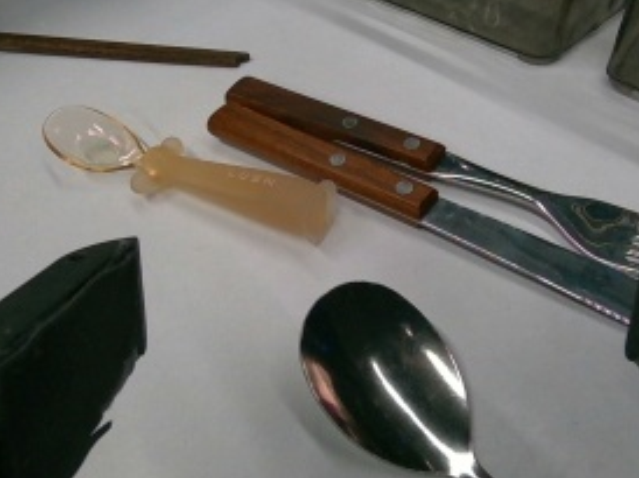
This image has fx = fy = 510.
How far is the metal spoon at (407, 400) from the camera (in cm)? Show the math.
Real span ≈ 3.2 cm
Endpoints: (358, 443), (456, 360)
Span in the image = √((456 − 358)² + (443 − 360)²) = 128 px
Distance from the camera = focal length × real span ÷ span in the image = 510 × 3.2 ÷ 128 = 12.8 cm
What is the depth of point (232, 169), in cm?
17.9
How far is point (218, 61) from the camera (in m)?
0.24
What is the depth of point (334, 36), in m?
0.25
